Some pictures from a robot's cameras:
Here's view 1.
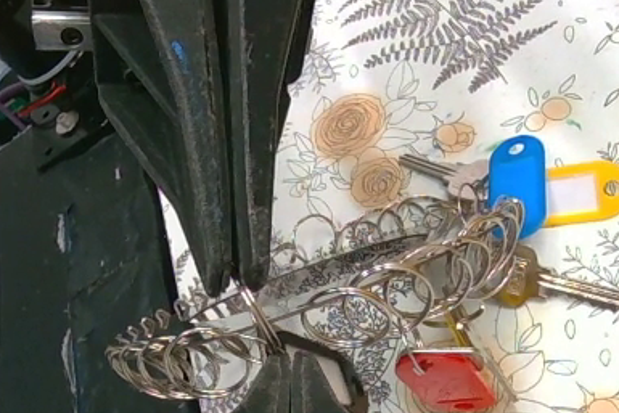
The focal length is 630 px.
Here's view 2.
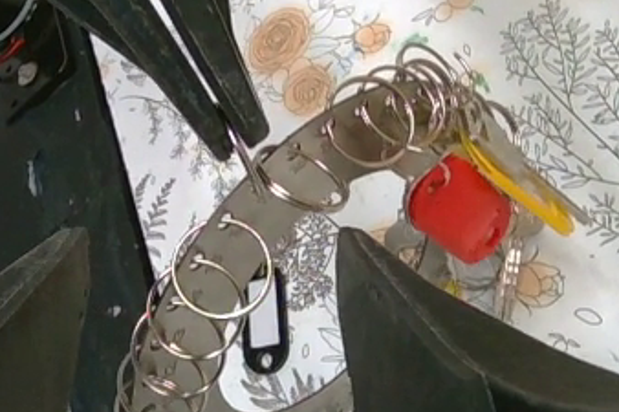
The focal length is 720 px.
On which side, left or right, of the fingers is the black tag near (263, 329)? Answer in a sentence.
Compared with the jaws, the black tag near (263, 329) is off to the right.
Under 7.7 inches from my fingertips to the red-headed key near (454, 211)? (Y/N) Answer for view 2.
Y
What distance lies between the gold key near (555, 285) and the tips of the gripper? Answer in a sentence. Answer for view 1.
The gap between the jaw tips and the gold key near (555, 285) is about 5.2 inches.
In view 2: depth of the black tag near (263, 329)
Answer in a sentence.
From the lens, the black tag near (263, 329) is about 12.2 inches away.
